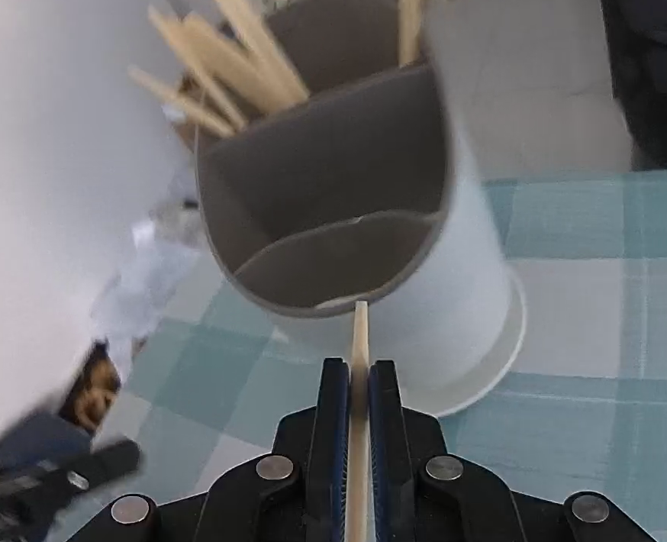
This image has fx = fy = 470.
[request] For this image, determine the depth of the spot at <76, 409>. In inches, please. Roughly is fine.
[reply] 36 in.
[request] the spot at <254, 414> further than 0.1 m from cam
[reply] Yes.
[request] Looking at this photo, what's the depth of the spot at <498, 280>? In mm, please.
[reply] 199 mm.
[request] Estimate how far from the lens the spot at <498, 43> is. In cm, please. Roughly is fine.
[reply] 129 cm.
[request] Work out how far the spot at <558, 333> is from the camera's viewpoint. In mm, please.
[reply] 221 mm.
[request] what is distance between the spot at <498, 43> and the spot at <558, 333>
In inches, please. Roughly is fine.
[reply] 54 in.
